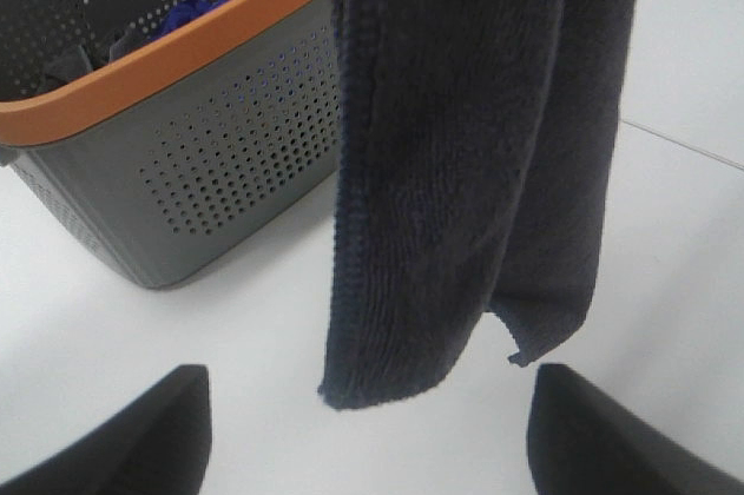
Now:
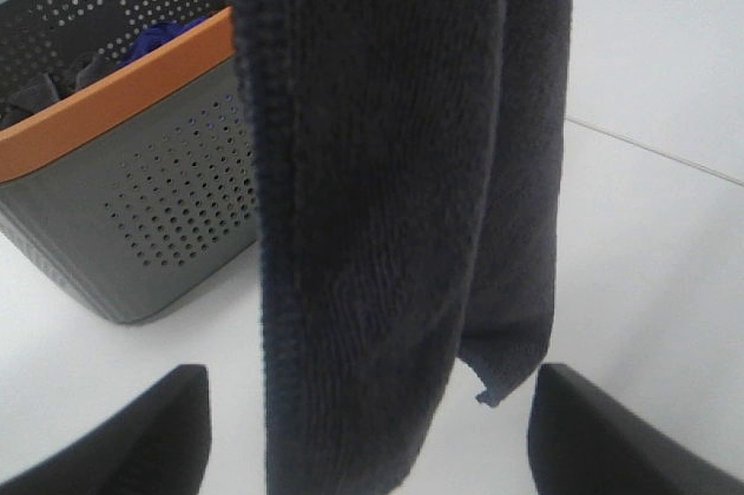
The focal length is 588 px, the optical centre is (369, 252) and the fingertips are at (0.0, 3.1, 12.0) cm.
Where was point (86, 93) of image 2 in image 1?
[129, 60]
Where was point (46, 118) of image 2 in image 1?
[89, 83]
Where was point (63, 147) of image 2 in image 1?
[102, 113]
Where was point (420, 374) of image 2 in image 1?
[461, 291]
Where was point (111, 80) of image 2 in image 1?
[155, 47]
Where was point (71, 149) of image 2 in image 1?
[110, 114]
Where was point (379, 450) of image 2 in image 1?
[422, 346]
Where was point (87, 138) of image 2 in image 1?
[127, 104]
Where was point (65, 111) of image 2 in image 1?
[107, 76]
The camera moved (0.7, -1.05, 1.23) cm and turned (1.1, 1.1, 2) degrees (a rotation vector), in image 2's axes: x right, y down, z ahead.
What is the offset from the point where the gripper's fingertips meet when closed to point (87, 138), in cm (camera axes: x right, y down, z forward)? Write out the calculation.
Match in image 1: (127, 104)
Lens distortion: small
With the camera's turn undone = (127, 104) rotated by (-1.1, -1.1, -2) degrees = (110, 124)
Disparity in x = 110 − 87 = 23 px
Pixels from centre = 110 − 369 = -259 px
Depth = (focal length × move right − pixels from centre × move ahead) ÷ disparity = (588 × 0.7 − (-259) × 1.23) ÷ 23 = (411.6 − (-318.57)) ÷ 23 = 730.17 ÷ 23 = 31.7 cm
Right of the camera ≈ -15.0 cm
Down from the camera ≈ -6.1 cm
Offset = (right, down, depth) − fingertips = (-15.0, -6.1, 31.7) − (0.0, 3.1, 12.0) = (-15.0, -9.2, 19.7) cm
Would closing now pinch that exact spot? no
